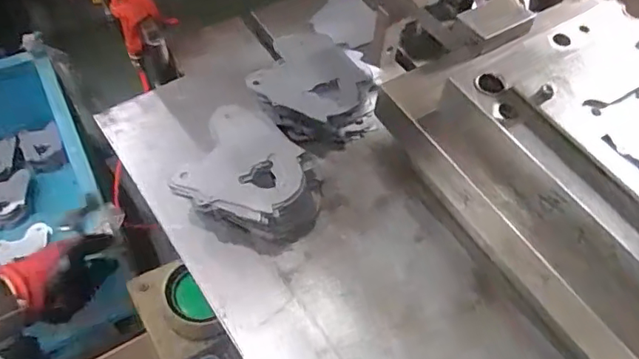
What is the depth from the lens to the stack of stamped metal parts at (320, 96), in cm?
70.5
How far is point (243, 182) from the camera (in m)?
0.59
